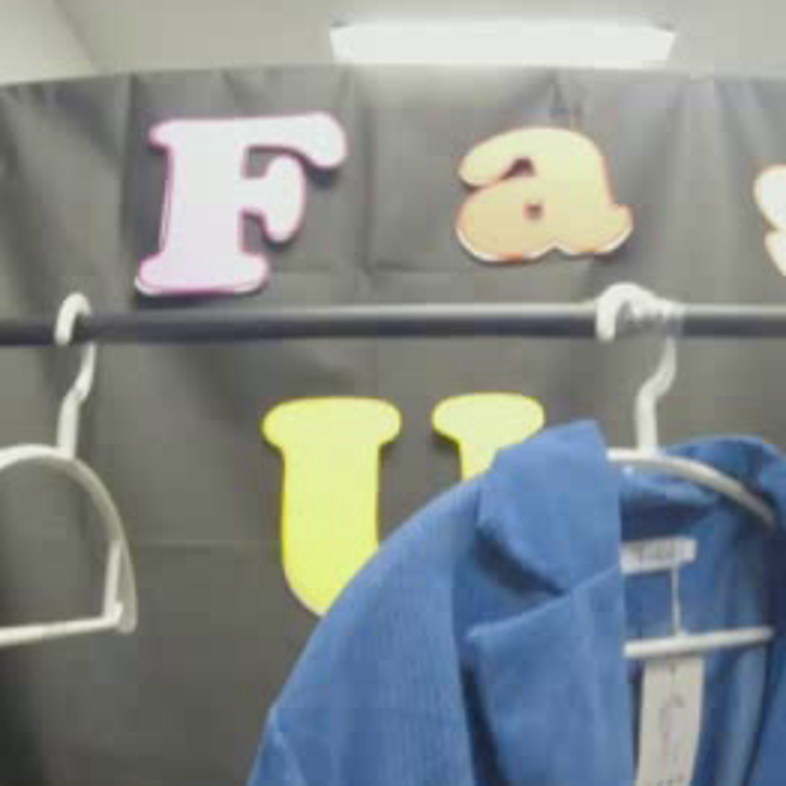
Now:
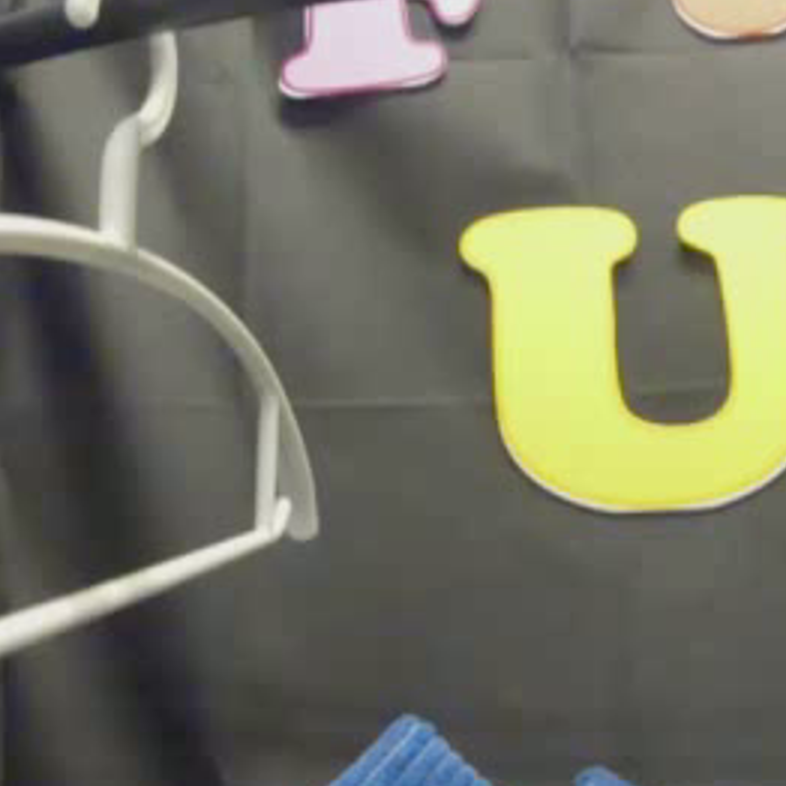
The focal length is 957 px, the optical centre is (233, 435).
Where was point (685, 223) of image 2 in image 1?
[439, 414]
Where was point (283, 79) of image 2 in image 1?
[138, 278]
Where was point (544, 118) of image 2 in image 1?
[340, 323]
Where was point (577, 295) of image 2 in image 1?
[350, 468]
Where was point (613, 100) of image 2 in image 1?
[397, 309]
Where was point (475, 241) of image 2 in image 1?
[275, 422]
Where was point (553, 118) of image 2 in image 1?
[347, 323]
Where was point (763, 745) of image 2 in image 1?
out of view
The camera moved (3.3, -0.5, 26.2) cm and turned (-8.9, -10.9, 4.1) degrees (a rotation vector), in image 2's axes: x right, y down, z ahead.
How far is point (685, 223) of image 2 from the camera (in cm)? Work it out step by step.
Same point in image 1: (439, 414)
Lens distortion: too large to triangulate
Estimated depth ≈ 79.0 cm
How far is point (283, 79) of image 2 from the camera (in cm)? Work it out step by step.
Same point in image 1: (138, 278)
Lens distortion: too large to triangulate
Estimated depth ≈ 96.4 cm
